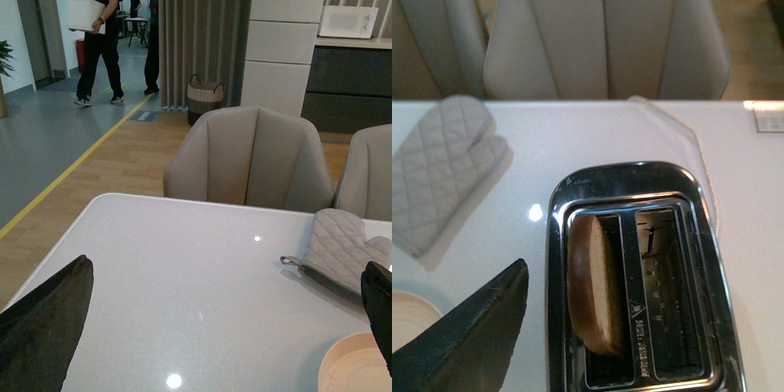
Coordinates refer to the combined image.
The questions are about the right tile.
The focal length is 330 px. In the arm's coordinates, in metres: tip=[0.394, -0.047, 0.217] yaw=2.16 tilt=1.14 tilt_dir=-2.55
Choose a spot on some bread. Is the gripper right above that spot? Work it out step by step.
Bread: pixel (591, 282)
Going straight down, the gripper lands at: (642, 365)
Error right in the picture ≈ -0.035 m
Error up in the picture ≈ 0.038 m
Picture right, in the arm's axes = (cos(yaw), sin(yaw)) = (cos(2.16), sin(2.16)) = (-0.556, 0.831)
Picture up, in the arm's axes = (-sin(yaw), cos(yaw)) = (-0.831, -0.556)
Move = error right × picture right + error up × picture up = -0.035 × (-0.556, 0.831) + 0.038 × (-0.831, -0.556) = (-0.012, -0.050) m
Target = tip + move = (0.394, -0.047) + (-0.012, -0.050) = (0.382, -0.097) m
Distance to move = √((-0.012)² + (-0.050)²) = 0.051 m
Lined up (within 0.02 m)? 0.051 ≥ 0.02, so no
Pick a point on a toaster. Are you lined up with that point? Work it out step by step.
Toaster: pixel (638, 185)
Going straight down, the gripper lands at: (642, 365)
Error right in the picture ≈ -0.005 m
Error up in the picture ≈ 0.154 m
Picture right, in the arm's axes = (cos(yaw), sin(yaw)) = (cos(2.16), sin(2.16)) = (-0.556, 0.831)
Picture up, in the arm's axes = (-sin(yaw), cos(yaw)) = (-0.831, -0.556)
Move = error right × picture right + error up × picture up = -0.005 × (-0.556, 0.831) + 0.154 × (-0.831, -0.556) = (-0.125, -0.090) m
Target = tip + move = (0.394, -0.047) + (-0.125, -0.090) = (0.269, -0.137) m
Distance to move = √((-0.125)² + (-0.090)²) = 0.154 m
Lined up (within 0.02 m)? 0.154 ≥ 0.02, so no
